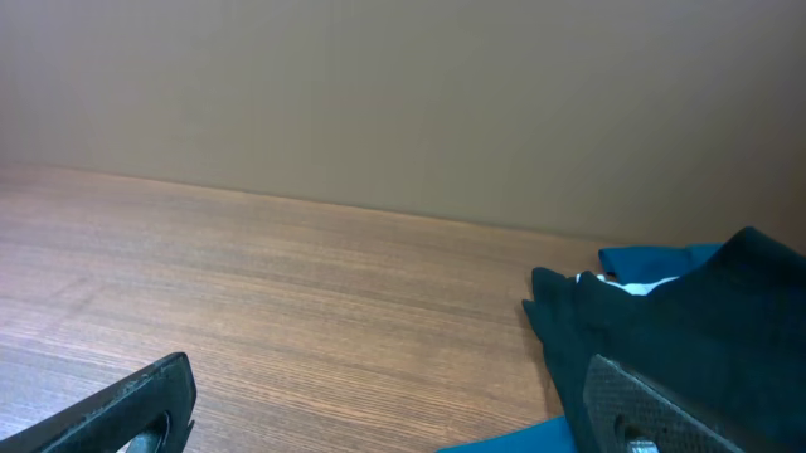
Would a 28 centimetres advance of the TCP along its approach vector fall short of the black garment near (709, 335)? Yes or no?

no

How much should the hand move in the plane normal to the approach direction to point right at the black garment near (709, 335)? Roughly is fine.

28 centimetres to the right, 17 centimetres down

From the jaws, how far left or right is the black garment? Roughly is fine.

28 centimetres to the right

